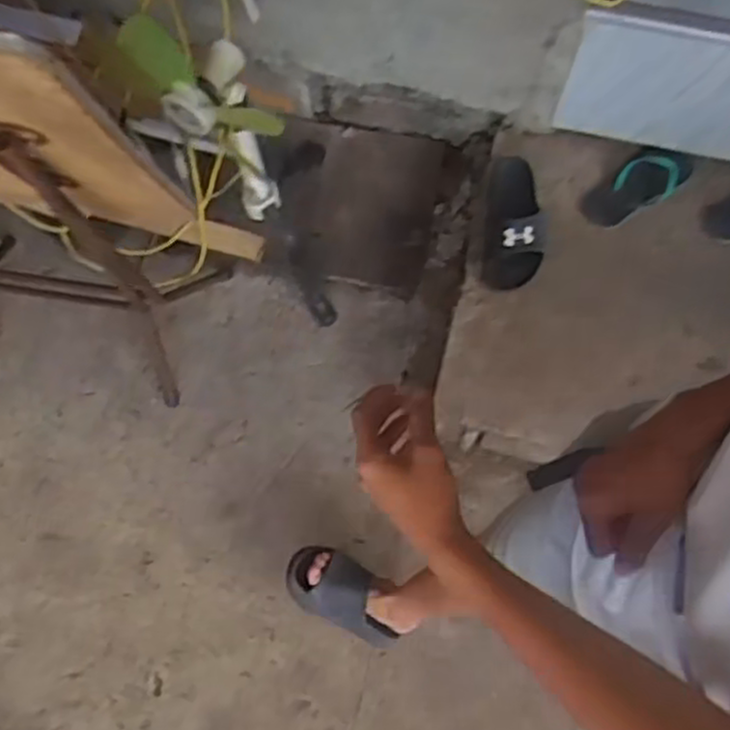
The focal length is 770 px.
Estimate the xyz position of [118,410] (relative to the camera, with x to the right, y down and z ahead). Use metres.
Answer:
(-0.506, 0.094, 1.581)

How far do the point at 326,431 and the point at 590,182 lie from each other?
0.720 meters

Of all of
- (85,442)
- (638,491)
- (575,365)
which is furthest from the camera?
(85,442)

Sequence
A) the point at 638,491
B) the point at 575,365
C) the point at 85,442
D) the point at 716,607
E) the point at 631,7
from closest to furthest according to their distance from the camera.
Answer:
the point at 716,607
the point at 638,491
the point at 631,7
the point at 575,365
the point at 85,442

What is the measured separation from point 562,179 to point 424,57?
362mm

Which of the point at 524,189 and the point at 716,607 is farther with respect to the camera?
the point at 524,189

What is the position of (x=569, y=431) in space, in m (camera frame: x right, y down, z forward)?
(0.368, 0.119, 1.388)

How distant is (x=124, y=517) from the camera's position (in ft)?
5.070

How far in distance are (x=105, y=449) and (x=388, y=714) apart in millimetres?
763

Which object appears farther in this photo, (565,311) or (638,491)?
(565,311)

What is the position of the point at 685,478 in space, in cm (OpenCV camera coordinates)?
(22.4, 7.9, 53.9)

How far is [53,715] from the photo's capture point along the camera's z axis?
4.694 feet

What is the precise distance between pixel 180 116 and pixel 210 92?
5.9 centimetres

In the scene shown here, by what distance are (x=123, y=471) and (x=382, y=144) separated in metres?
0.882

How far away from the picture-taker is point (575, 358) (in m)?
1.428

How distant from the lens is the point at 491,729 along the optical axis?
1.426m

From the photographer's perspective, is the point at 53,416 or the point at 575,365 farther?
the point at 53,416

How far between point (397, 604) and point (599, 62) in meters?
1.003

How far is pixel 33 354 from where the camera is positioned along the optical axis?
165.5 cm

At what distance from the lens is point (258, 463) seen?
1.563 meters

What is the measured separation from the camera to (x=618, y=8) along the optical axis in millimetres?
1241

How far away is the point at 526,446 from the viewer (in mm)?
1401

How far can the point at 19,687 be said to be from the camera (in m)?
1.442
